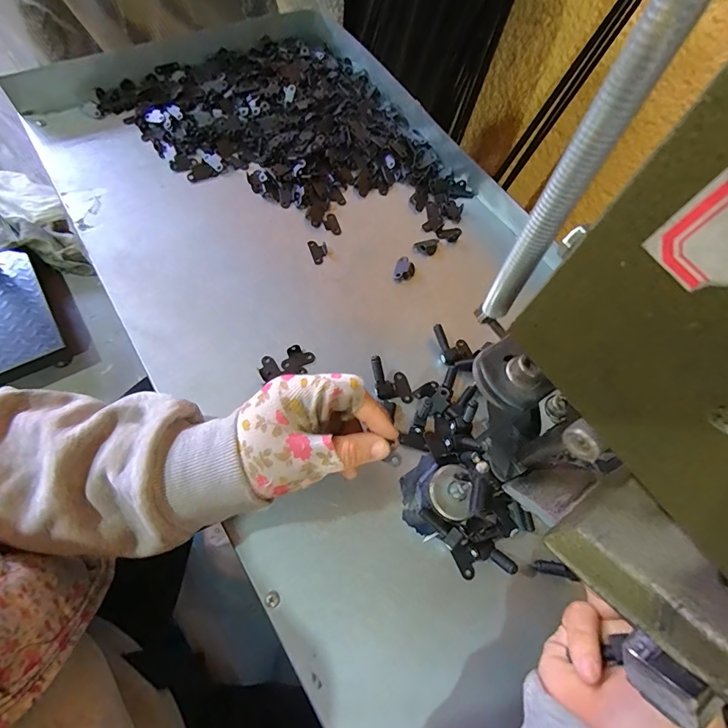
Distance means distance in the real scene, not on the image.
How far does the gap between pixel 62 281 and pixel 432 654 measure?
1.427 m

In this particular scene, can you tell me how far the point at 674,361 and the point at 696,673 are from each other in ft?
0.318

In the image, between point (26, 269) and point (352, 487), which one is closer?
point (352, 487)

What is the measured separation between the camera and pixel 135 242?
0.405 metres

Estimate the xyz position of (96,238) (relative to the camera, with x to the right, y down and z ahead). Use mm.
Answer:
(-262, -123, 406)

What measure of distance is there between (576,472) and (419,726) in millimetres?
197

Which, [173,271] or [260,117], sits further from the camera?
[260,117]

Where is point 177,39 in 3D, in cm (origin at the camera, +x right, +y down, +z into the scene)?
(-22.0, -38.4, 49.2)

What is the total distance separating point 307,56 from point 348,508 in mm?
563

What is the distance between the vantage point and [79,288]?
126.5 centimetres

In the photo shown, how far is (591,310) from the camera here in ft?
0.304

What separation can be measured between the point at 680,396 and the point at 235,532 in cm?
29.0

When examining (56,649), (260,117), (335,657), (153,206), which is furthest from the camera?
(260,117)

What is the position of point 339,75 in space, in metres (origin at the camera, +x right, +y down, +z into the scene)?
(-0.031, -0.363, 0.523)

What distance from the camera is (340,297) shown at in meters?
0.394

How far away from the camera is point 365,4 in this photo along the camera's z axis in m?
0.904

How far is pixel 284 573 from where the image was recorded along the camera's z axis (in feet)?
0.963

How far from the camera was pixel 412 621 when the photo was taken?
28.7 centimetres

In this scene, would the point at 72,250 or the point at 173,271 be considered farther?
the point at 72,250

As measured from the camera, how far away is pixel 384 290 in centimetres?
40.7

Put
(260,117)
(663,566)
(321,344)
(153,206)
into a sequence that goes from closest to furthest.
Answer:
1. (663,566)
2. (321,344)
3. (153,206)
4. (260,117)

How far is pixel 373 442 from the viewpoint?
26.7 centimetres

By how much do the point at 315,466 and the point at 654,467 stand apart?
0.617 feet
